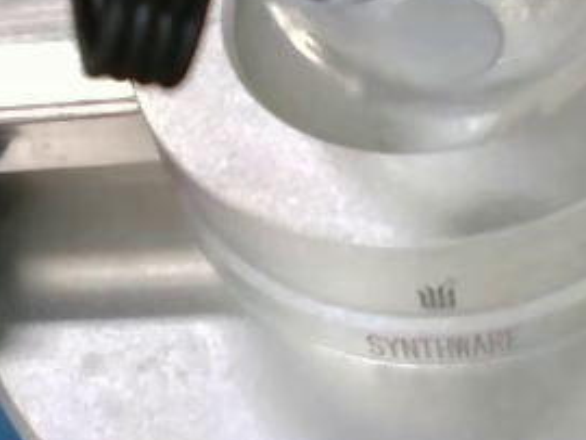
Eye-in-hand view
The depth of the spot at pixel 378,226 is 5.9 inches.
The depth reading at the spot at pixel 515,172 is 6.0 inches.
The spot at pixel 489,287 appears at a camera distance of 6.1 inches.
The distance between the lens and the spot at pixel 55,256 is 7.3 inches.
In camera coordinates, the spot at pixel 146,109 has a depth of 6.4 inches.
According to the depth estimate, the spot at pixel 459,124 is 6.1 inches from the camera.
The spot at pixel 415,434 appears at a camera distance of 6.3 inches.
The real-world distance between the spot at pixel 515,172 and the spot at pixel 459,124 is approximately 0.4 inches.
